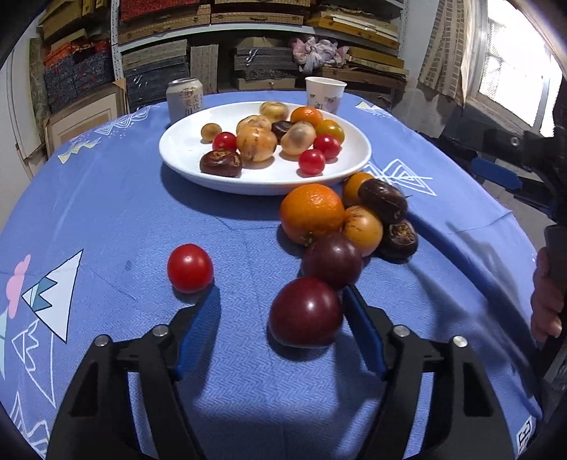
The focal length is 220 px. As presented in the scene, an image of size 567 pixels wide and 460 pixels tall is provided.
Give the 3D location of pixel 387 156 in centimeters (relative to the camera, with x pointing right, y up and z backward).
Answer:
(16.2, 11.5, -28.6)

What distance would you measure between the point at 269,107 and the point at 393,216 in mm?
250

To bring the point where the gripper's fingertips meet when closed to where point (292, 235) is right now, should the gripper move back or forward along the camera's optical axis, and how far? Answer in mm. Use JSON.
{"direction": "forward", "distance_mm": 22}

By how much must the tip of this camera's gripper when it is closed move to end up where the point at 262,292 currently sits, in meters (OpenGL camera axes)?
(-0.011, -0.004, -0.007)

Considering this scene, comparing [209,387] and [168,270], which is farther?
[168,270]

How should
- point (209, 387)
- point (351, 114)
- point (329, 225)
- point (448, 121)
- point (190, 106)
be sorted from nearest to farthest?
point (209, 387) → point (329, 225) → point (190, 106) → point (351, 114) → point (448, 121)

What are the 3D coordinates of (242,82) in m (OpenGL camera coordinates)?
(-0.221, 0.884, -1.042)

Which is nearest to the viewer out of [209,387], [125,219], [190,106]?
[209,387]

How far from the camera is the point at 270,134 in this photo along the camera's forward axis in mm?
213

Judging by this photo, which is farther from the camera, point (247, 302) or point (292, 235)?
point (292, 235)

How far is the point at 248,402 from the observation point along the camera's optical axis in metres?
0.090

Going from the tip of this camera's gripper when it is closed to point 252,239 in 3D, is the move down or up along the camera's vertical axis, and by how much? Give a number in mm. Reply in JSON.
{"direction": "up", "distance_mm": 30}

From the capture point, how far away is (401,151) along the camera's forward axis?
31.0 centimetres

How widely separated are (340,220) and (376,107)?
527 mm

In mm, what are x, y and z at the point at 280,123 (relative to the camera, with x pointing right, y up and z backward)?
(1, 144, -260)

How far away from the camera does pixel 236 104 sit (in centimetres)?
31.2

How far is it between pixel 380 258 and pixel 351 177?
0.075 meters

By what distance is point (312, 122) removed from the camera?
0.871ft

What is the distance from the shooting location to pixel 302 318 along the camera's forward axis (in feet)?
0.310

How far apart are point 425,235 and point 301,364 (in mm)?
166

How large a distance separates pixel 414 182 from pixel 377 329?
24.6 cm

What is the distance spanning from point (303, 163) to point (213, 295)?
0.153m

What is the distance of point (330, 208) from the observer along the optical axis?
142mm

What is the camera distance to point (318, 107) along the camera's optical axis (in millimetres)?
328

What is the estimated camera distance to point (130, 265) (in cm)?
14.1

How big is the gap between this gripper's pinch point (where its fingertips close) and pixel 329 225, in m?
0.053
